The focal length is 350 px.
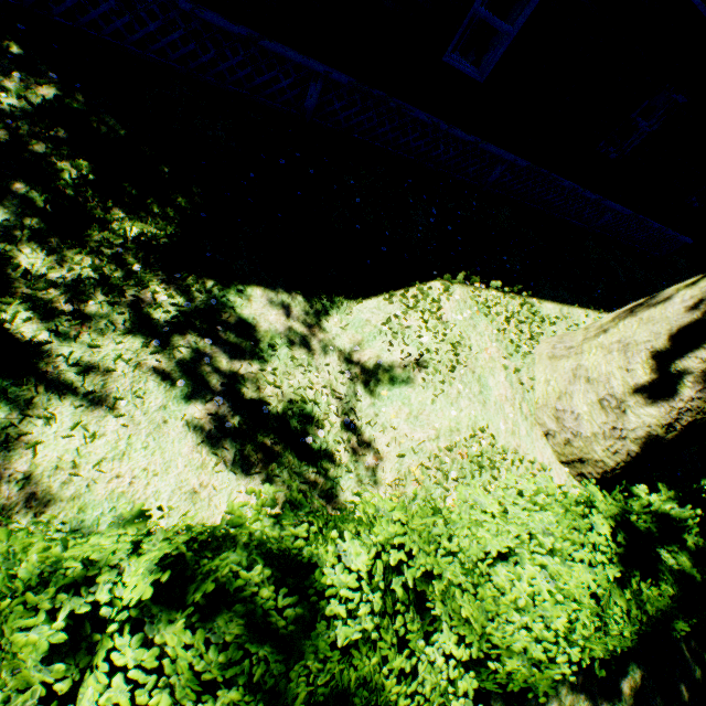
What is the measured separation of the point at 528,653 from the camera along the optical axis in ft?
7.87

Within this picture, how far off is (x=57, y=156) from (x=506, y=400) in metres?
6.69

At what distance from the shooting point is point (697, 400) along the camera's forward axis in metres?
4.27

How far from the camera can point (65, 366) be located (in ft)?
11.0

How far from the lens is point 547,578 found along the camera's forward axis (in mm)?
2496

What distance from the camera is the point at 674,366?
4422 millimetres

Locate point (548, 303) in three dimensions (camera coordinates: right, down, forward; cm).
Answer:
(399, -100, 720)

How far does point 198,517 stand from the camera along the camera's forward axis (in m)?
3.27

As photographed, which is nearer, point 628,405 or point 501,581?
point 501,581

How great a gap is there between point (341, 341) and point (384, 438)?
4.78ft

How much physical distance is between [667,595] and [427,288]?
443cm

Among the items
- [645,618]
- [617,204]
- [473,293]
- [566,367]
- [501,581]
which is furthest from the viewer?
[617,204]

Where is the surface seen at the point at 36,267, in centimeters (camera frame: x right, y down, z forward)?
(-325, -88, 363)

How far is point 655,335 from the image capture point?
4672mm

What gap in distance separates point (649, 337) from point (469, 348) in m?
2.30

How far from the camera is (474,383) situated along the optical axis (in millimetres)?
5102

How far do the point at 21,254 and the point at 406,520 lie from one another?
449cm

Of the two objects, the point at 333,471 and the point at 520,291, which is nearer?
the point at 333,471

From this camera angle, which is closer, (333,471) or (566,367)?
(333,471)

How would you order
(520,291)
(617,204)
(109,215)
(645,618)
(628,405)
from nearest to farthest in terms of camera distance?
(645,618) < (109,215) < (628,405) < (520,291) < (617,204)

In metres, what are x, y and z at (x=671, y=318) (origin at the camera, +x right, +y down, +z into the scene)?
(4.18, -0.46, 4.63)

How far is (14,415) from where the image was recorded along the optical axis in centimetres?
302

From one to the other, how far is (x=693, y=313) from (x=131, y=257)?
6.90 meters
